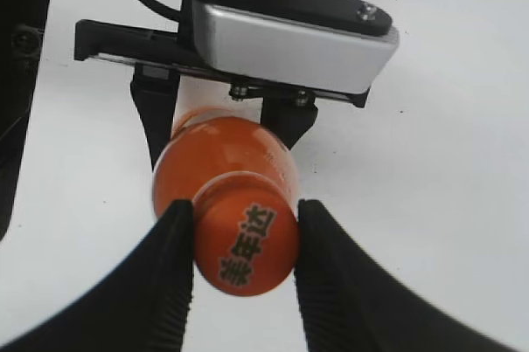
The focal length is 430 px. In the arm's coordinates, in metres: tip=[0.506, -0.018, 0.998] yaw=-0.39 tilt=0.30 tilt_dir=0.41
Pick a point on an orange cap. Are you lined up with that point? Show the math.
Orange cap: pixel (247, 245)
Where the gripper would land: (247, 233)
Offset right in the image ≈ -0.002 m
Offset up in the image ≈ 0.001 m
Image right, in the arm's axes = (cos(yaw), sin(yaw)) = (cos(-0.39), sin(-0.39)) = (0.925, -0.380)
Image up, in the arm's axes = (-sin(yaw), cos(yaw)) = (0.380, 0.925)
Move = offset right * image right + offset up * image up = -0.002 * (0.925, -0.380) + 0.001 * (0.380, 0.925) = (-0.001, 0.002) m
Target = tip + move = (0.506, -0.018) + (-0.001, 0.002) = (0.505, -0.016) m
Distance to move = sqrt((-0.001)^2 + 0.002^2) = 0.002 m
Lined up (within 0.02 m)? 0.002 < 0.02, so yes
